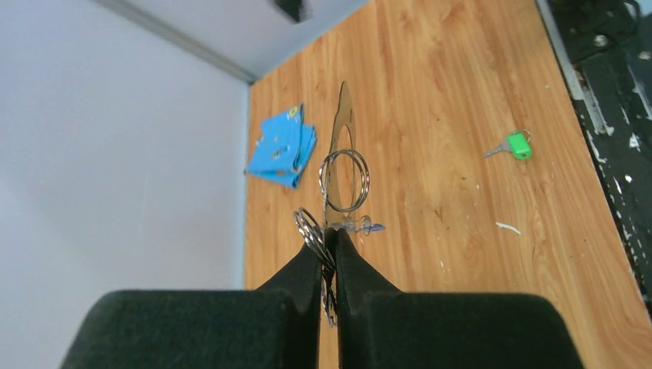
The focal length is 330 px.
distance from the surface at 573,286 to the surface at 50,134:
0.860m
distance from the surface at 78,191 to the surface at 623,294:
0.841m
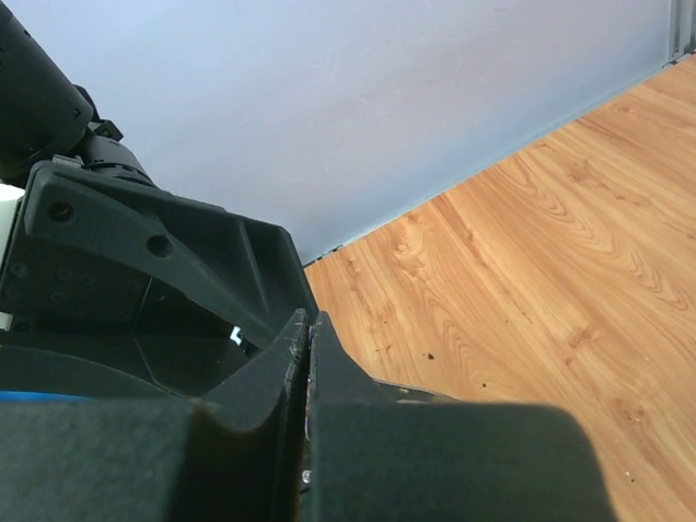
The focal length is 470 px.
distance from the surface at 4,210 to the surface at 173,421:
0.166m
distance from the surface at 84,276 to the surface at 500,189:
0.632m
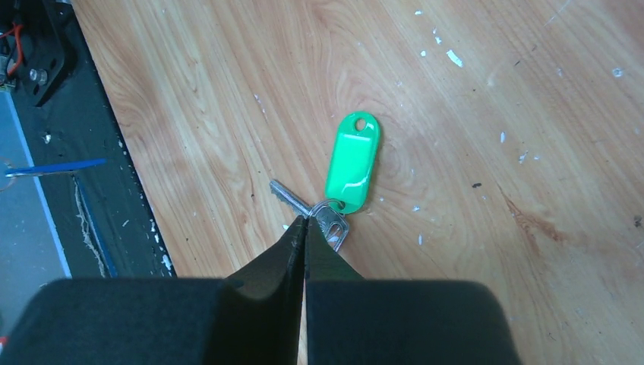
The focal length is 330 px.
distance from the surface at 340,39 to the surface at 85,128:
0.227m
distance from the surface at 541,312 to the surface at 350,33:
0.145m
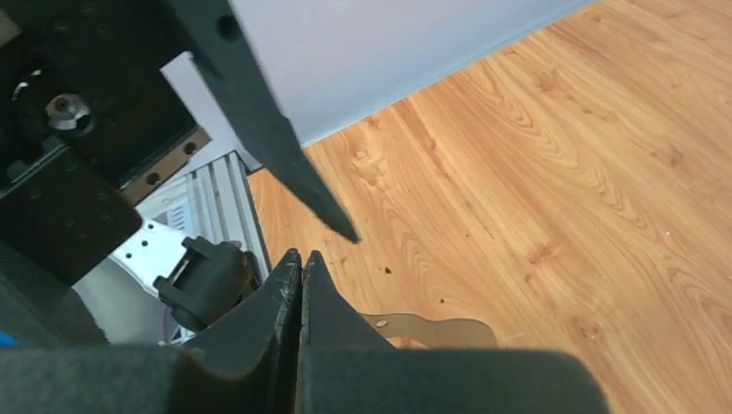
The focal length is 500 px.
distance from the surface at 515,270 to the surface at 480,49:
0.415m
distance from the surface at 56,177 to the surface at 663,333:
0.493m
